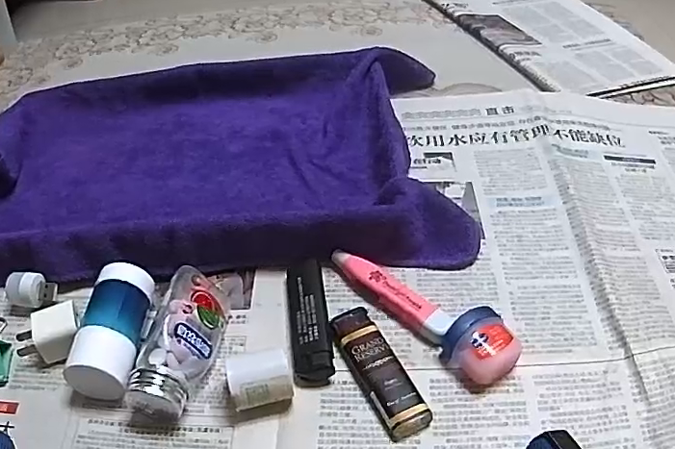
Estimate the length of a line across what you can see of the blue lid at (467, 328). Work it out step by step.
True size ≈ 3.6 cm
Edge pixels: (440, 349), (493, 308)
Apparent size = √((493 − 440)² + (349 − 308)²) = 67 px
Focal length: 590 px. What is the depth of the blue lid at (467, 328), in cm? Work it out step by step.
Depth = focal length × true size ÷ apparent size = 590 × 3.6 ÷ 67 = 31.7 cm
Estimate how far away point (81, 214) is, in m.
0.431
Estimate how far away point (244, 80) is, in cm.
49.9
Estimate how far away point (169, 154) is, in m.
0.468
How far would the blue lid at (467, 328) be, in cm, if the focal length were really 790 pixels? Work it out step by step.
Depth = focal length × true size ÷ apparent size = 790 × 3.6 ÷ 67 = 42.4 cm
